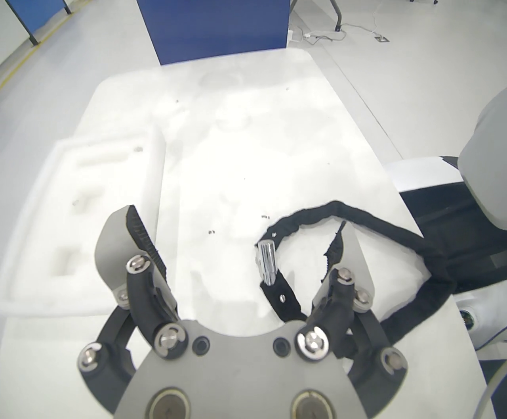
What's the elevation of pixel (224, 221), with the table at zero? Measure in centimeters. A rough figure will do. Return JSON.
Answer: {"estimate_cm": 0}
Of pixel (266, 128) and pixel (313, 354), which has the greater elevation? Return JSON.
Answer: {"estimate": "pixel (313, 354)"}
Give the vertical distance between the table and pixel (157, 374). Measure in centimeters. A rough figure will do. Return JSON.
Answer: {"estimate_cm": 18}
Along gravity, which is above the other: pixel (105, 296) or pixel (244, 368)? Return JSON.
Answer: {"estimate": "pixel (244, 368)"}
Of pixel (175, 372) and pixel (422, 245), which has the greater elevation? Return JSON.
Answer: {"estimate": "pixel (175, 372)"}
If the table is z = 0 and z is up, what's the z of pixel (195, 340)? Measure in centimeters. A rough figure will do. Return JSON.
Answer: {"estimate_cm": 18}
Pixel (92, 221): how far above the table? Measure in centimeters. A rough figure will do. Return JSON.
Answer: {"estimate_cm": 3}
